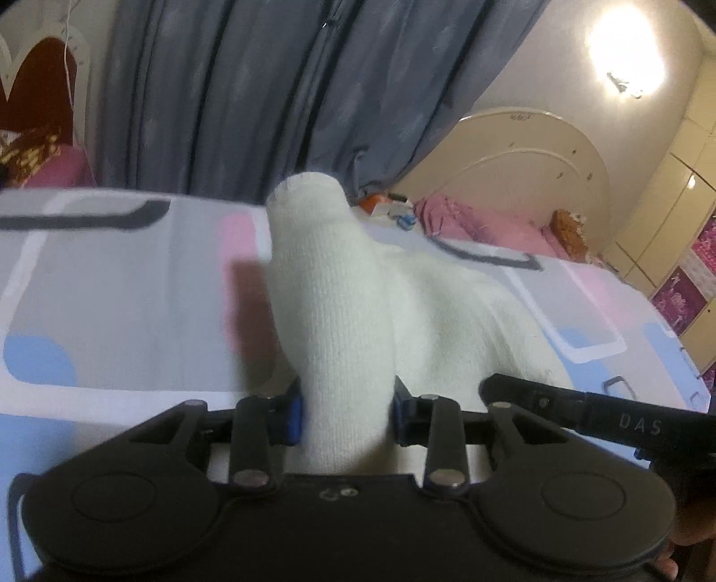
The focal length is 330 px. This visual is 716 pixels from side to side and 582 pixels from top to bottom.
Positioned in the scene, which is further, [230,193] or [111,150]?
[230,193]

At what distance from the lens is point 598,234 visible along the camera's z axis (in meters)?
1.838

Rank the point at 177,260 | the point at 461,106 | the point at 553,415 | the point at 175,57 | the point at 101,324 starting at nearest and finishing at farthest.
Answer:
the point at 553,415 → the point at 101,324 → the point at 177,260 → the point at 175,57 → the point at 461,106

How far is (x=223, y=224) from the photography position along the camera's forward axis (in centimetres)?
29.2

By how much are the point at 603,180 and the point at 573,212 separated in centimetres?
31.5

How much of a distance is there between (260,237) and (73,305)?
178 millimetres

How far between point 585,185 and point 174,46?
208.2 centimetres

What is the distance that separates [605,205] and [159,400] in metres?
2.456

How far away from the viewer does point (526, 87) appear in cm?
105.2

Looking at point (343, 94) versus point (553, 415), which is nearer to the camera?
point (553, 415)

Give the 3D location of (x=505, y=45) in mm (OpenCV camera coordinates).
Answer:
(569, -953, 833)

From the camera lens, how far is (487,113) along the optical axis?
3.737ft

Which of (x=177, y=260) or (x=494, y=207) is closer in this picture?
(x=177, y=260)

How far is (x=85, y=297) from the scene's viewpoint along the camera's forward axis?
0.184m

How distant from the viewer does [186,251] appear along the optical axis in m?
0.252

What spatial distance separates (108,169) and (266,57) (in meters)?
0.667

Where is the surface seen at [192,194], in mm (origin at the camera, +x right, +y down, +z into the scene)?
(-562, -409, 1061)

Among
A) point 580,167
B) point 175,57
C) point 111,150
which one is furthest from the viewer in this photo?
point 580,167

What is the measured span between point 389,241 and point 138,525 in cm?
36.3

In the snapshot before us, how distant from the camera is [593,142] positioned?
1301mm

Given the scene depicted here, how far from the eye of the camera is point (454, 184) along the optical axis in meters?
1.377

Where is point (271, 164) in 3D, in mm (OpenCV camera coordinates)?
(-279, -522, 1116)

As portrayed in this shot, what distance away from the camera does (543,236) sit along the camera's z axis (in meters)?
1.633
